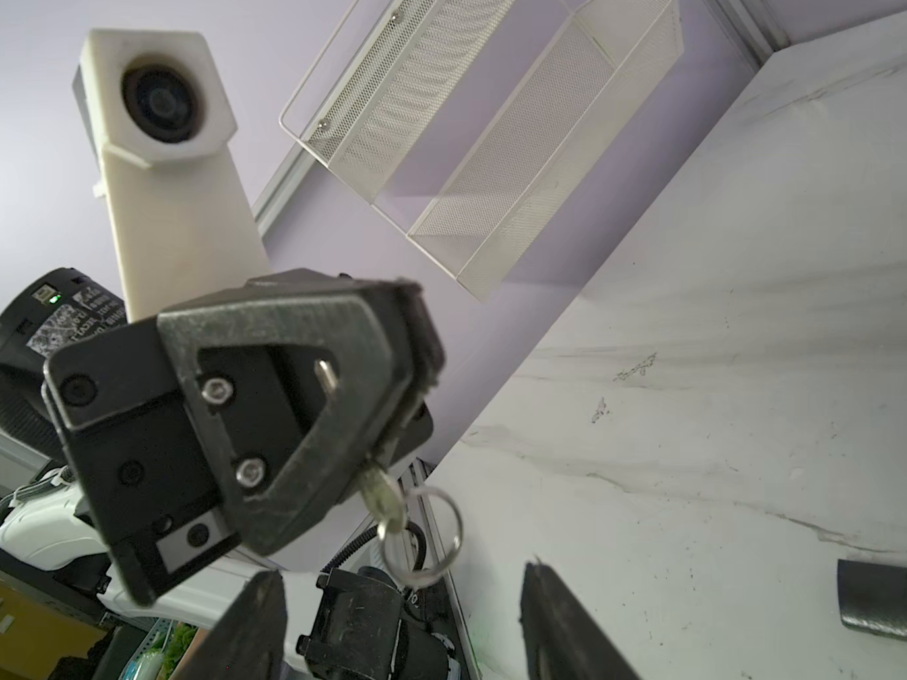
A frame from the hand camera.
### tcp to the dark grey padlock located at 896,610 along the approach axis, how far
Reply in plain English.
The dark grey padlock located at 896,610 is 7.4 centimetres ahead.

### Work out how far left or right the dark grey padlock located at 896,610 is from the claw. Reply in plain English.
Maybe 24.7 centimetres right.

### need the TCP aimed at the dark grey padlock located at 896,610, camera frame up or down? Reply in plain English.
Down, as the camera sees it.

